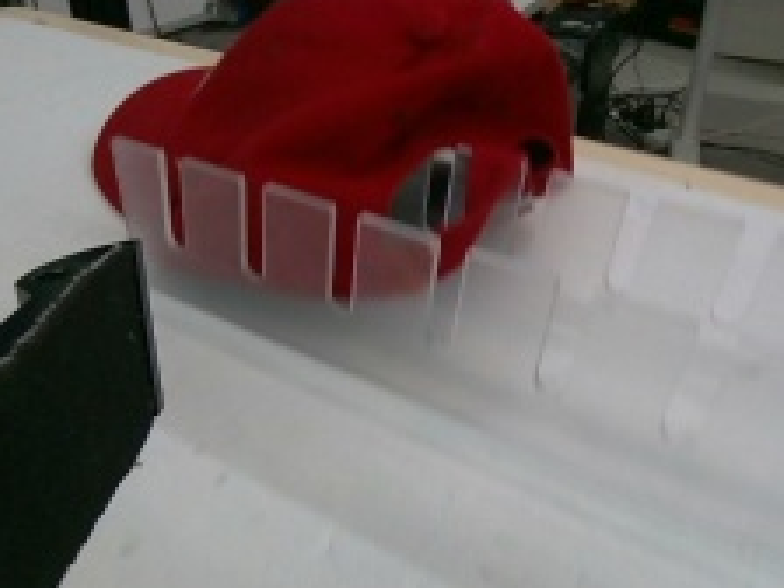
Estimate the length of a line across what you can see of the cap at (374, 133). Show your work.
True size ≈ 17.3 cm
Endpoints: (166, 263), (541, 30)
Size in the image = sqrt((541 - 166)^2 + (263 - 30)^2) = 441 px
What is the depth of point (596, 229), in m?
0.27
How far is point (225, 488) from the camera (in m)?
0.23
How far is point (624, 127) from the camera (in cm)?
213.7
